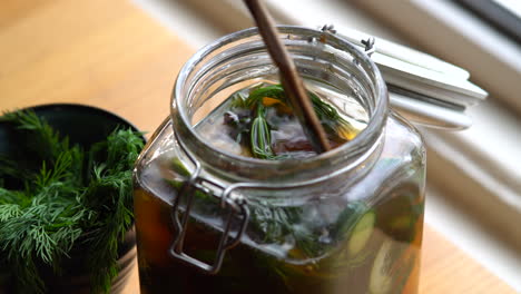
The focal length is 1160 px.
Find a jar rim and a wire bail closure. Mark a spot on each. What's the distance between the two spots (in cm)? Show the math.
Jar rim: at (311, 162), depth: about 54.0 cm
Wire bail closure: at (225, 204), depth: about 54.2 cm
Gap across the image: about 4.5 cm
Depth gap = 54.2 - 54.0 = 0.2 cm
Total distance = sqrt(gap across the image^2 + depth gap^2) = sqrt(4.5^2 + 0.2^2) = 4.5 cm
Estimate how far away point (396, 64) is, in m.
0.644
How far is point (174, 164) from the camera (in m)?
0.591
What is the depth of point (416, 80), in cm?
65.2
